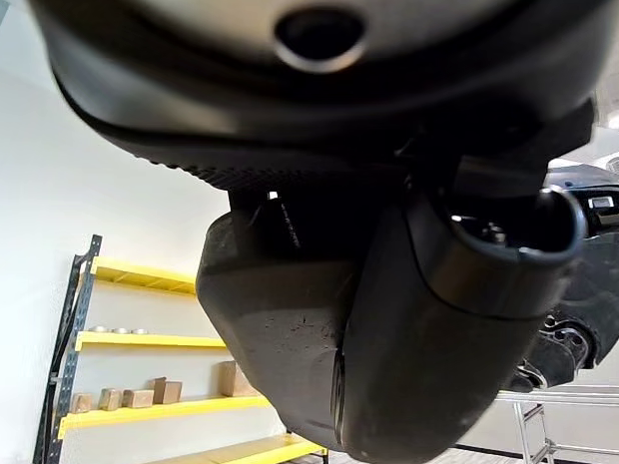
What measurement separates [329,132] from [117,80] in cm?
3.8

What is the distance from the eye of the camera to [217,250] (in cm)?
8.9

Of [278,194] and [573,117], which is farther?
[278,194]

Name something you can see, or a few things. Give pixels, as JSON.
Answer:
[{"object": "dark shell", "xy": [287, 323]}]

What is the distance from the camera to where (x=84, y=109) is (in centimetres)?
6.3

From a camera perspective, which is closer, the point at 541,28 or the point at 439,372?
the point at 541,28

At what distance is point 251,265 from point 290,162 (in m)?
0.04

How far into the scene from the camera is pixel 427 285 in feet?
0.20

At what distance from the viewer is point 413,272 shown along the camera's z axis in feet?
0.21

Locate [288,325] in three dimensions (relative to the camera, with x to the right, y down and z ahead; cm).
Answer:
(-0.7, 2.9, 9.3)

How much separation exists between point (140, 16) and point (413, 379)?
3.50 inches

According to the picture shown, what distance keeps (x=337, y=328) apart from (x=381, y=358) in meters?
0.02

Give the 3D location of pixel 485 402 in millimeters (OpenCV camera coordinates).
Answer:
(43, 42, 71)

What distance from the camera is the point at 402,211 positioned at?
6.6 cm

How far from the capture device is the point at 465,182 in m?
0.06

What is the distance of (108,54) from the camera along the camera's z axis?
5.1cm

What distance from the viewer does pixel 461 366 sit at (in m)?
0.07

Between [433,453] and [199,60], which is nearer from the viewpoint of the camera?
[199,60]
